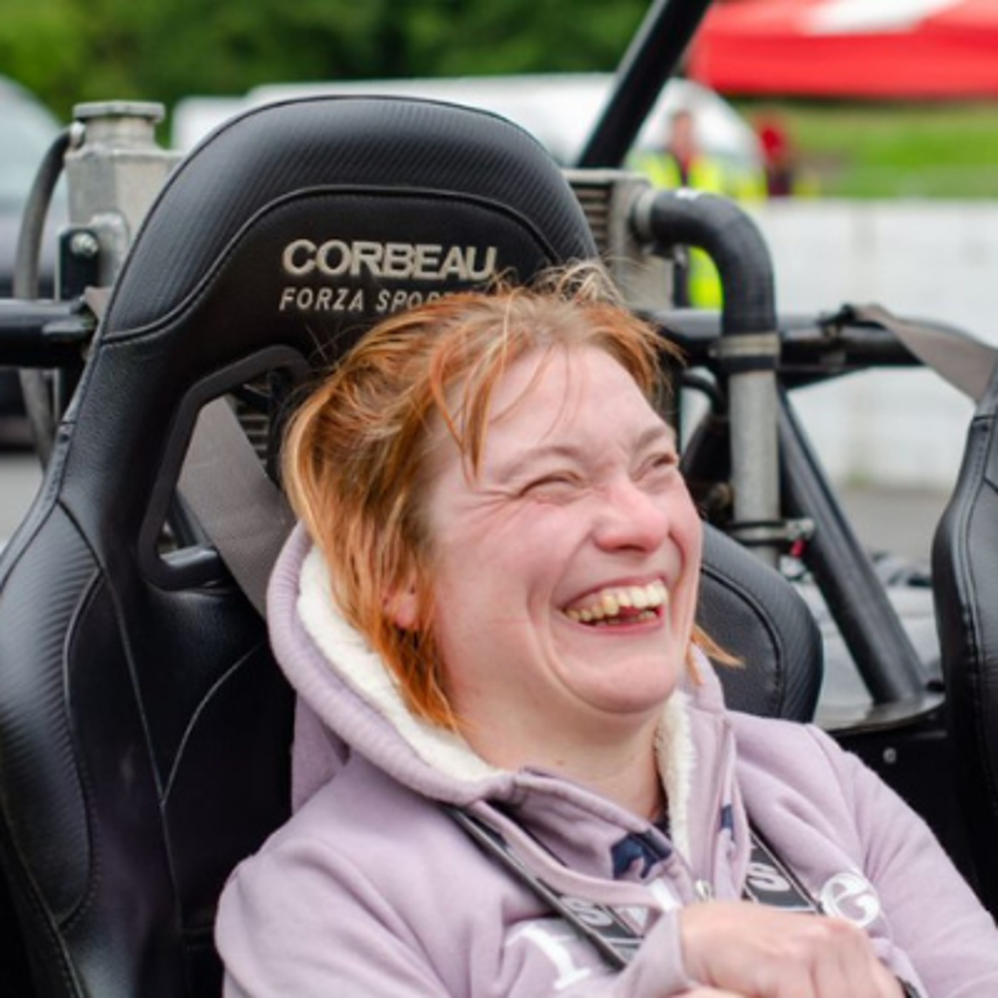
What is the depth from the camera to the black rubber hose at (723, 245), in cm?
318.4
